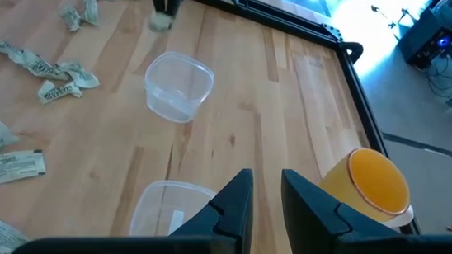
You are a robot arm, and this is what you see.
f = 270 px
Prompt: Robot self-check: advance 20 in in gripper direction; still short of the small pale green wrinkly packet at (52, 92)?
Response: No

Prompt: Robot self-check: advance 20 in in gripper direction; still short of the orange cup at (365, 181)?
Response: No

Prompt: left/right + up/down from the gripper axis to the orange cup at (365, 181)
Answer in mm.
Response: 135 mm to the right / 112 mm down

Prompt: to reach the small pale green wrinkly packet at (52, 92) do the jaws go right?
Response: No

